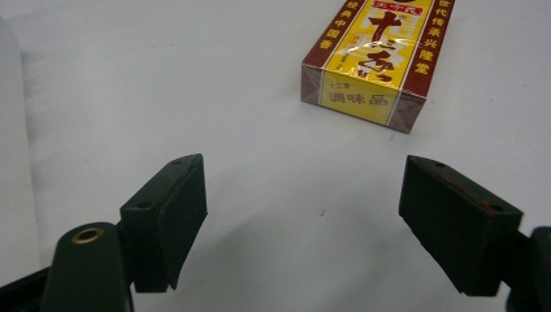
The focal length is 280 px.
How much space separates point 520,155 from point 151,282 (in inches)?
6.19

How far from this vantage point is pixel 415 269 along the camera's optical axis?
102 mm

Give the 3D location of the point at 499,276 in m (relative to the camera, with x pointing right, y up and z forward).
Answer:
(0.053, -0.028, 0.066)

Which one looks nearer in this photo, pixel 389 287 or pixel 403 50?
pixel 389 287

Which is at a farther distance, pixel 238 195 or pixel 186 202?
pixel 238 195

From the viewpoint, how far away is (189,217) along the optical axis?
82 mm

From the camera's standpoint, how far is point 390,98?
12.7 cm

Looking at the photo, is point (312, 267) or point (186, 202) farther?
point (312, 267)

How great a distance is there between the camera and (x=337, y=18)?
158mm

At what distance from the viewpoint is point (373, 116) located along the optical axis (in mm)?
138

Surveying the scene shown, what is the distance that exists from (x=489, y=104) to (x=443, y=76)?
2.8cm

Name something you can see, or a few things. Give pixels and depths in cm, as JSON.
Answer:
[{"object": "box", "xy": [380, 61], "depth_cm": 13.3}]

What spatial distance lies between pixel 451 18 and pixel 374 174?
148 millimetres

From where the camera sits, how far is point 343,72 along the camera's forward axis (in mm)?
130

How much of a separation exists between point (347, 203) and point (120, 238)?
0.09 metres

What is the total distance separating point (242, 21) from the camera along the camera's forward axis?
0.20 meters

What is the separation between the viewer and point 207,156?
0.14 meters

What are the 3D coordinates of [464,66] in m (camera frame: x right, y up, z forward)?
(0.112, 0.053, 0.165)
